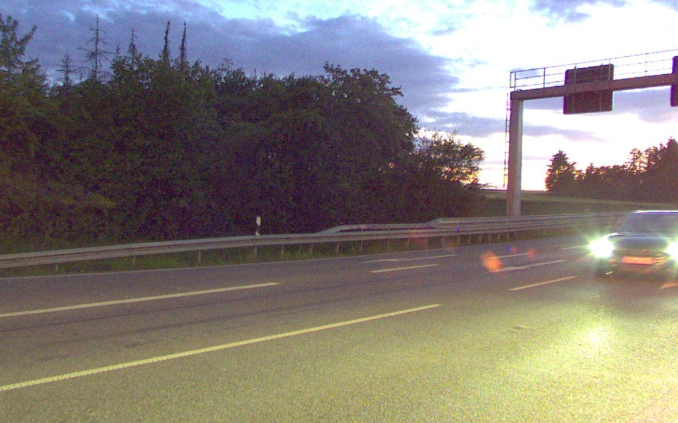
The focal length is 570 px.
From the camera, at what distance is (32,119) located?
16.0 meters

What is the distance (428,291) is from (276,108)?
1594cm

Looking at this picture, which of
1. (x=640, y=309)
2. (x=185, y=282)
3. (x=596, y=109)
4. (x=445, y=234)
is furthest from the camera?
(x=596, y=109)

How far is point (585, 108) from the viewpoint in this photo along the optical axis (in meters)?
31.1

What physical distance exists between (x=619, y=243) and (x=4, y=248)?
15.4 metres

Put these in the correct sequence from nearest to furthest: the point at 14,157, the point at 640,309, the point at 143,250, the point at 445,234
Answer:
the point at 640,309 → the point at 143,250 → the point at 14,157 → the point at 445,234

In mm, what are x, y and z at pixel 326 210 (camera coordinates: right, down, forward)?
(-589, -61, 24863)

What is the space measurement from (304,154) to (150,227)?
743 cm

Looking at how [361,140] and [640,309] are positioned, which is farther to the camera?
[361,140]

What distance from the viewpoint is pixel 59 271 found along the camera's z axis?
1276 centimetres

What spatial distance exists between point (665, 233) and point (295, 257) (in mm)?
9377

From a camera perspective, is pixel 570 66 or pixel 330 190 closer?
pixel 330 190

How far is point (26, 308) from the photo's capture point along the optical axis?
795 centimetres

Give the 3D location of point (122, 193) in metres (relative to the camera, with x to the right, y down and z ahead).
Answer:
(-7.20, -0.59, 18.19)

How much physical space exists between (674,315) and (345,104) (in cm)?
1773

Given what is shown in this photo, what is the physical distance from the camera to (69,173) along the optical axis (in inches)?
705

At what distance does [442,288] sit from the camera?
10.9m

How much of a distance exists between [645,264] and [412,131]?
1449 centimetres

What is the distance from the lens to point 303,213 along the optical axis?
23.7 m

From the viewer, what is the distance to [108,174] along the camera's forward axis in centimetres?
1792

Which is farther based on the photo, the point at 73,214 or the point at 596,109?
the point at 596,109

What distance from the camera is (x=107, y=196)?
58.3 ft

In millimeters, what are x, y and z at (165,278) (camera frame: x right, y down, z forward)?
(-3693, 1371, 11753)
